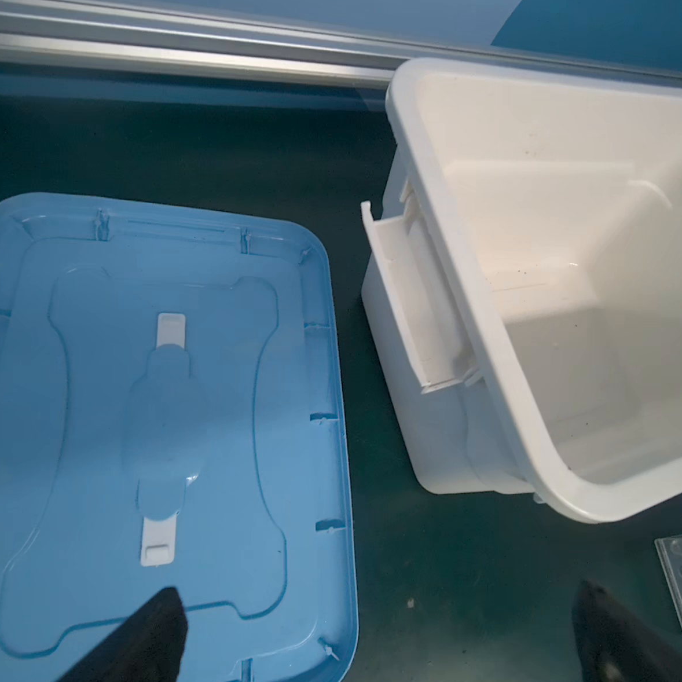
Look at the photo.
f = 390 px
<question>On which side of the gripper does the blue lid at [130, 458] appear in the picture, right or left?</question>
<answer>left</answer>
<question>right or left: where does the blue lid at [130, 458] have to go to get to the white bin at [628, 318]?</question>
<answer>right</answer>
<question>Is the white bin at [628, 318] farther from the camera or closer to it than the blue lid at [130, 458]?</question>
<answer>farther</answer>
